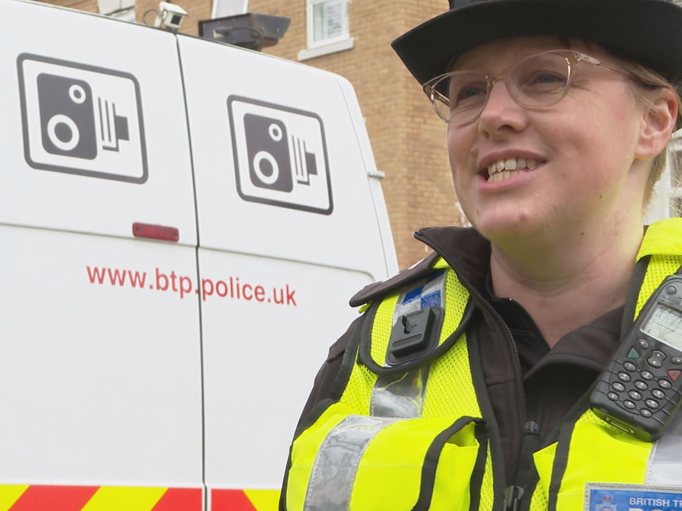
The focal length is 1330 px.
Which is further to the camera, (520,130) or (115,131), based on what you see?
(115,131)

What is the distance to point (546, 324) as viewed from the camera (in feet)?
7.04

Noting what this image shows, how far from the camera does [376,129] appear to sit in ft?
55.7

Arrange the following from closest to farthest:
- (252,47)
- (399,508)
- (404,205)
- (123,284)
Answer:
(399,508)
(123,284)
(252,47)
(404,205)

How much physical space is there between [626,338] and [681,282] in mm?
113

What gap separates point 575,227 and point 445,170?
15183mm

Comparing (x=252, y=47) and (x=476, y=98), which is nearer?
(x=476, y=98)

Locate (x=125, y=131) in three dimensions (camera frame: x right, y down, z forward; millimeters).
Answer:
(-686, -396, 4206)

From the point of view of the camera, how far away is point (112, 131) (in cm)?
417

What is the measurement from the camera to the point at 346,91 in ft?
16.7

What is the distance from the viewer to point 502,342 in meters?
2.10

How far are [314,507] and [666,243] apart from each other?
680mm

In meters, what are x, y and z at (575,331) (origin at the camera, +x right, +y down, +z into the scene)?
(0.35, 0.11, 2.01)

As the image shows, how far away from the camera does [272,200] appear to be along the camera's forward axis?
4.57 metres

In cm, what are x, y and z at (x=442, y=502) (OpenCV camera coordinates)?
(15, 36, 196)

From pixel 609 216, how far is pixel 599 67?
23 centimetres

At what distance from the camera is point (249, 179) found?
4505mm

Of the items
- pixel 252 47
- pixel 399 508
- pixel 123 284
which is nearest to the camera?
pixel 399 508

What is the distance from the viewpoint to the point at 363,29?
1747cm

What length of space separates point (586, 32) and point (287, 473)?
0.88 metres

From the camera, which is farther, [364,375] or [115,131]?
[115,131]

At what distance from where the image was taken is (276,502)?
4.32 m

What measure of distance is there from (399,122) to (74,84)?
41.7ft
